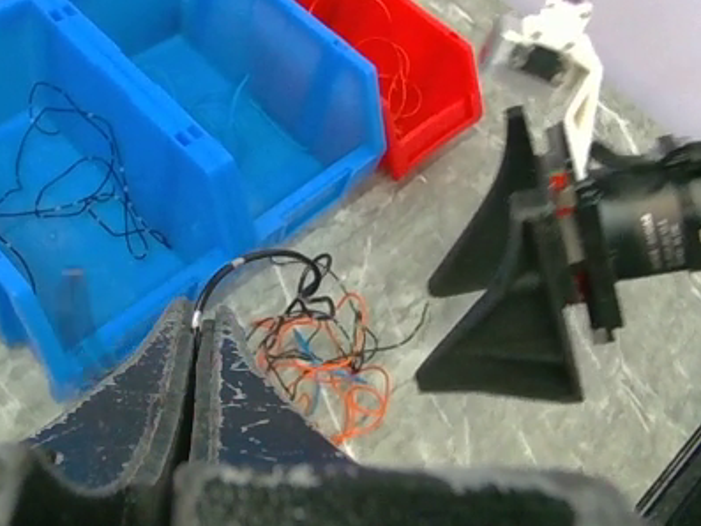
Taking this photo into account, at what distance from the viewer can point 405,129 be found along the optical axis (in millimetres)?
696

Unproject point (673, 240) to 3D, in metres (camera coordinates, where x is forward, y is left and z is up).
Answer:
(0.364, -0.142, 0.010)

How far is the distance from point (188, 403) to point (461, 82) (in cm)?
60.6

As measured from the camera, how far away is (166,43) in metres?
0.66

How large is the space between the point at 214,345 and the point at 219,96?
1.836ft

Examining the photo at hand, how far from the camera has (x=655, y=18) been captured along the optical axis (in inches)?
30.56

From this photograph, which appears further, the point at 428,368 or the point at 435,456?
the point at 435,456

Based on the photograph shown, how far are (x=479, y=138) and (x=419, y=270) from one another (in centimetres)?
16.5

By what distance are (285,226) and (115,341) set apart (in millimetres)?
150

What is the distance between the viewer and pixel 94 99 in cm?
51.0

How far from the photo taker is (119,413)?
0.286ft

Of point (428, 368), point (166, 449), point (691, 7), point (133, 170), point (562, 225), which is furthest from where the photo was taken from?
point (691, 7)

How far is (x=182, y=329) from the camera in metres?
0.12

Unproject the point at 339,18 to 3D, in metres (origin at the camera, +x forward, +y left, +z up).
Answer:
(0.697, 0.011, 0.225)

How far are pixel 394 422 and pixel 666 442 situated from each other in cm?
20.7

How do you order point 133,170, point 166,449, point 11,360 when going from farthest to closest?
point 133,170
point 11,360
point 166,449

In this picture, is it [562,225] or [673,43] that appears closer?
[562,225]

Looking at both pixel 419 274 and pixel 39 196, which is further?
pixel 419 274

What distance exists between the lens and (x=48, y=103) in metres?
0.56

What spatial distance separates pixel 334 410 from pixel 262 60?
0.29 m

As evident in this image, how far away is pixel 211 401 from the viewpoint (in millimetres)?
93

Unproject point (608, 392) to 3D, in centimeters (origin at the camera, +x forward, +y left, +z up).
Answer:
(60.4, -18.8, -9.6)

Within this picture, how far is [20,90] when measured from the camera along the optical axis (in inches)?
21.82
